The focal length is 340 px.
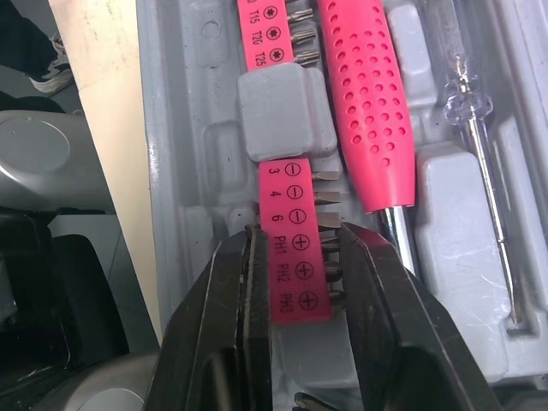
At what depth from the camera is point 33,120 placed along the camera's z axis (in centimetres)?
28.6

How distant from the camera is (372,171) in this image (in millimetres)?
99

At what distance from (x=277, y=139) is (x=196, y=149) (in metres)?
0.031

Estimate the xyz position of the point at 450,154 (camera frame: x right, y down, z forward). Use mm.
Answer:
(52, -15, 99)

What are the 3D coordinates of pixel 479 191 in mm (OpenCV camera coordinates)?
(59, -4, 96)

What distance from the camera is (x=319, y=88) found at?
4.14 inches

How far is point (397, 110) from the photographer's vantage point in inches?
3.94

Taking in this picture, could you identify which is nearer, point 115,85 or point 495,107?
point 495,107

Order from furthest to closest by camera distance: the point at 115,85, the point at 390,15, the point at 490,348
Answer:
the point at 115,85 → the point at 390,15 → the point at 490,348

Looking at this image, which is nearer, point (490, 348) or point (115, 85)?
point (490, 348)

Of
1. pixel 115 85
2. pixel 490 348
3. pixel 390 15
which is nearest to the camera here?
pixel 490 348

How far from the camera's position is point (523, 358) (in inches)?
3.56

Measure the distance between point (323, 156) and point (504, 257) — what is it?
2.36 inches

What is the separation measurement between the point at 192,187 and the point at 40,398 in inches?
9.41

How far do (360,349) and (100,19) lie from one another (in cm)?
16.2

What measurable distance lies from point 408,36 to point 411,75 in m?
0.014

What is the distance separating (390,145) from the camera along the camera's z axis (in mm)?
99

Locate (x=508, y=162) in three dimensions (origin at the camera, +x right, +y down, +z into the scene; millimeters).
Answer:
(68, -12, 97)

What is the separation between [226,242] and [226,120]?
0.051 m

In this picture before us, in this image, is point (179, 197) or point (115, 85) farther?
point (115, 85)

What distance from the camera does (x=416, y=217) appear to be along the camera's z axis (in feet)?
0.329

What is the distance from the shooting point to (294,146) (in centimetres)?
10.2

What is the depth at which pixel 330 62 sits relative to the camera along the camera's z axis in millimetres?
109
